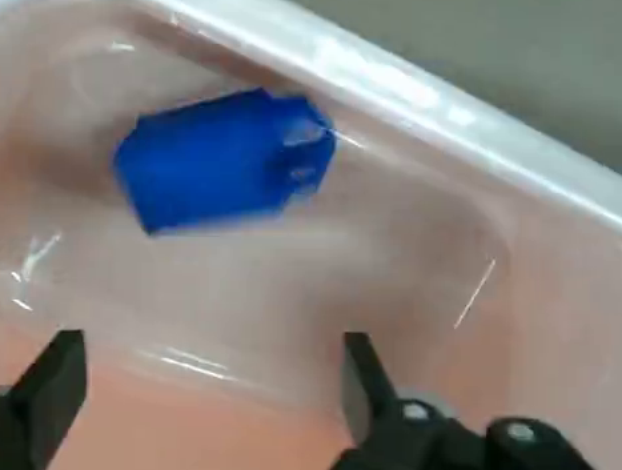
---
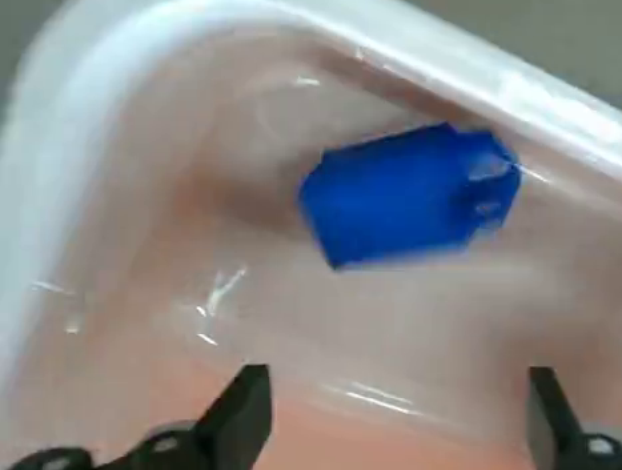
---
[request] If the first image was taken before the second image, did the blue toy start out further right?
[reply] no
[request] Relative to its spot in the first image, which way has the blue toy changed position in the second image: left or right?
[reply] right
